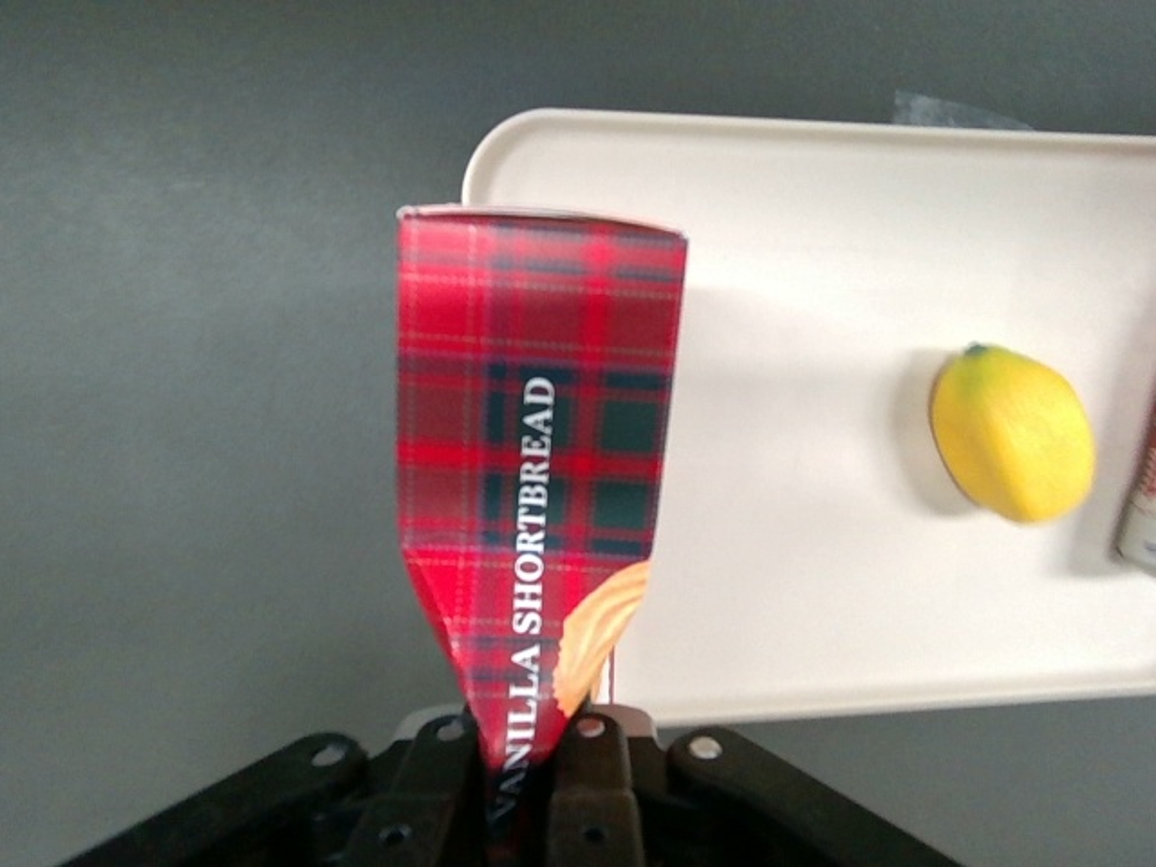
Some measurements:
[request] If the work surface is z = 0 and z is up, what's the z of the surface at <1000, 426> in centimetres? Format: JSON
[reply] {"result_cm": 3.9}
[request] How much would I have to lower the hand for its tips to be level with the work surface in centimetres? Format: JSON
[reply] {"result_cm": 14.4}
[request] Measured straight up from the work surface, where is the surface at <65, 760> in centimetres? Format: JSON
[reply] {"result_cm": 0.0}
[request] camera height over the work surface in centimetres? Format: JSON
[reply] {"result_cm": 29.4}
